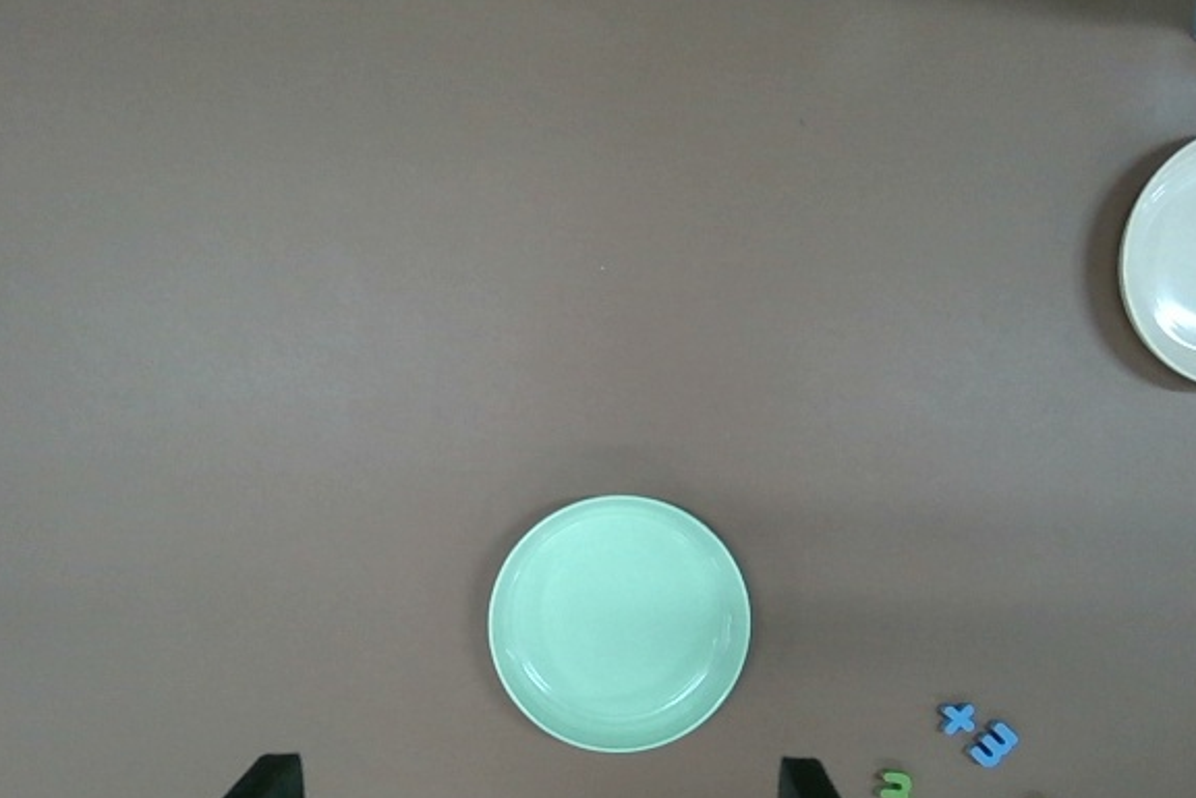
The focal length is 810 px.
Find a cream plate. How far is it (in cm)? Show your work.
Location: (1188, 262)
Opposite edges: (1182, 148), (1182, 376)
Size in pixels = 376 - 148 = 228 px
Physical size ≈ 16.9 cm
Depth = focal length * physical size / size in pixels = 810 * 16.9 / 228 = 60.0 cm
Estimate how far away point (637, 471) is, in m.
0.630
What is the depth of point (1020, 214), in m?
0.625
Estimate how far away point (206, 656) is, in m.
0.629
